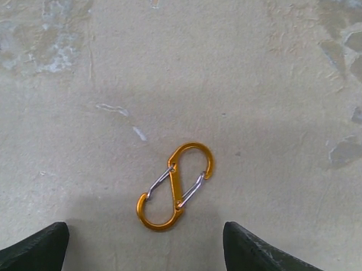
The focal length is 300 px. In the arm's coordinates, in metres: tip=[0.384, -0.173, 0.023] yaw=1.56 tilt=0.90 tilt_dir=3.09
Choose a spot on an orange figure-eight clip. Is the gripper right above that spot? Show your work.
Orange figure-eight clip: at (174, 187)
Spot straight below the gripper: (144, 227)
Gap right in the picture ~ 0.016 m
Gap up in the picture ~ 0.021 m
Picture right, in the arm's axes = (cos(yaw), sin(yaw)) = (cos(1.56), sin(1.56)) = (0.011, 1.000)
Picture up, in the arm's axes = (-sin(yaw), cos(yaw)) = (-1.000, 0.011)
Move = gap right * picture right + gap up * picture up = 0.016 * (0.011, 1.000) + 0.021 * (-1.000, 0.011) = (-0.021, 0.016) m
Target = tip + move = (0.384, -0.173) + (-0.021, 0.016) = (0.363, -0.157) m
Length of the move = sqrt((-0.021)**2 + 0.016**2) = 0.026 m
Lined up (within 0.02 m)? 0.026 >= 0.02, so no
